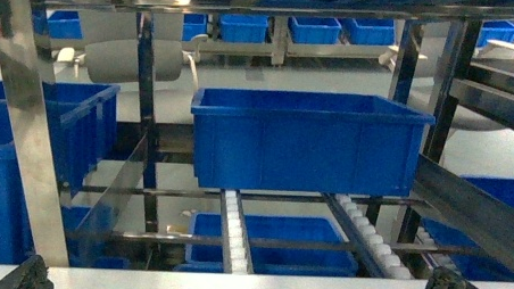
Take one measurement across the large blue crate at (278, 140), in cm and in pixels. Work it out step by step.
Real size ≈ 44.1 cm
Edges: (194, 136), (418, 147)
Apparent size = √((418 - 194)² + (147 - 136)²) = 224 px
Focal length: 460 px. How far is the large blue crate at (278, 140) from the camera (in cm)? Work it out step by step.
Distance = focal length · real size / apparent size = 460 · 44.1 / 224 = 90.6 cm
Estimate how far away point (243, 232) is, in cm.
75.4
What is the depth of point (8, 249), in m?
0.598
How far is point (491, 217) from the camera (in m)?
0.769
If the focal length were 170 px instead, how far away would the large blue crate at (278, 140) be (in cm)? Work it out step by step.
Distance = focal length · real size / apparent size = 170 · 44.1 / 224 = 33.5 cm
